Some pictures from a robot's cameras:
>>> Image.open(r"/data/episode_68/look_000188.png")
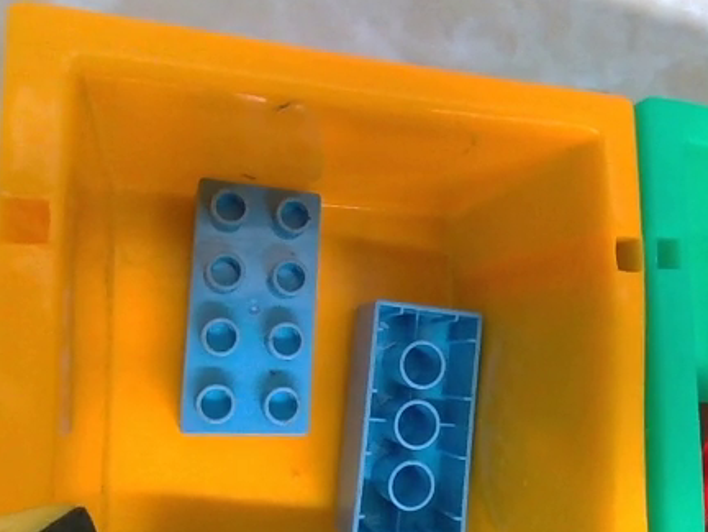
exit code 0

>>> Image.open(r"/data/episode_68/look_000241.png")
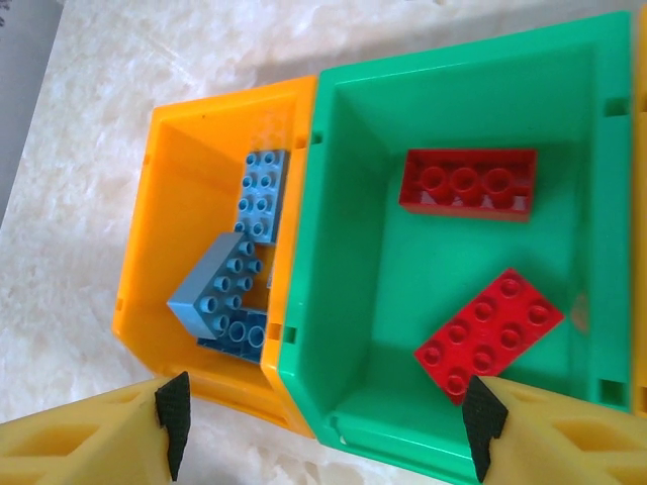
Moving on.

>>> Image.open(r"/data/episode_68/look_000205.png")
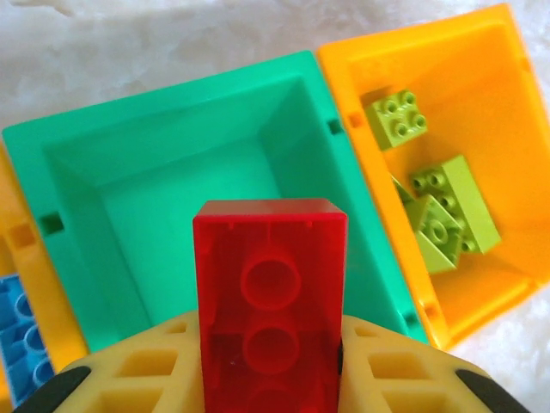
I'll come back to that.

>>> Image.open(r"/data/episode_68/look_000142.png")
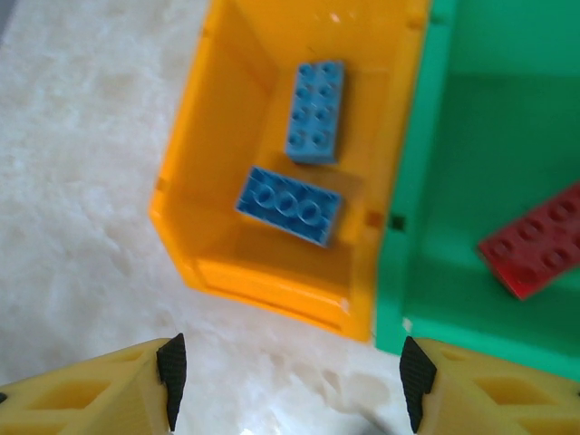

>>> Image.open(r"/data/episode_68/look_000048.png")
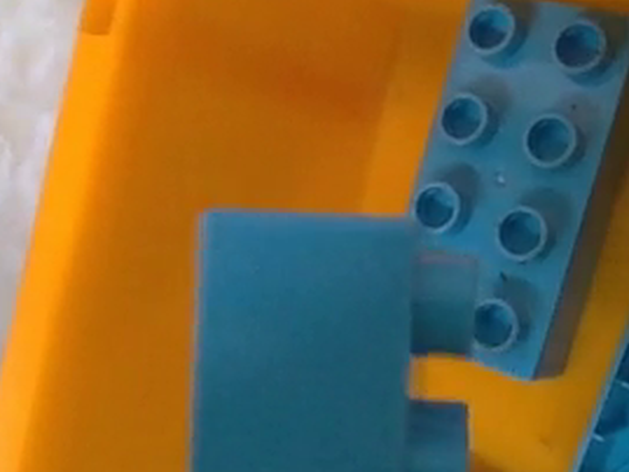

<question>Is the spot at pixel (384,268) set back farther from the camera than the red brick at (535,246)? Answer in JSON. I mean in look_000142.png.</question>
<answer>{"result": false}</answer>
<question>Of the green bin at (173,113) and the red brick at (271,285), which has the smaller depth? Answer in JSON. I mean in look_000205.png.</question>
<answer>{"result": "red brick"}</answer>
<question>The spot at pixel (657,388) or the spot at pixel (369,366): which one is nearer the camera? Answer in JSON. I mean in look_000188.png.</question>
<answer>{"result": "spot at pixel (657,388)"}</answer>
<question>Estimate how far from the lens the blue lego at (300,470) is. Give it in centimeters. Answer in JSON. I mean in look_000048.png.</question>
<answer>{"result_cm": 8.0}</answer>
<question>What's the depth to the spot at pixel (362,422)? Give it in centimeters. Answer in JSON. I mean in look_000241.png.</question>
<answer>{"result_cm": 18.4}</answer>
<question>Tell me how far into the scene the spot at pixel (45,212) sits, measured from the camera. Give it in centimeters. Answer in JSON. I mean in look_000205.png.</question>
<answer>{"result_cm": 11.0}</answer>
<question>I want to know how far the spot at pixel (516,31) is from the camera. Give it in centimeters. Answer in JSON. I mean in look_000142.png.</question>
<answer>{"result_cm": 17.4}</answer>
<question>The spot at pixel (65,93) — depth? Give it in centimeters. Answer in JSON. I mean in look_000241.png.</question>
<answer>{"result_cm": 47.9}</answer>
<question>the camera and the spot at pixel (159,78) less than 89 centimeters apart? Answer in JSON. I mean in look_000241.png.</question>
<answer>{"result": true}</answer>
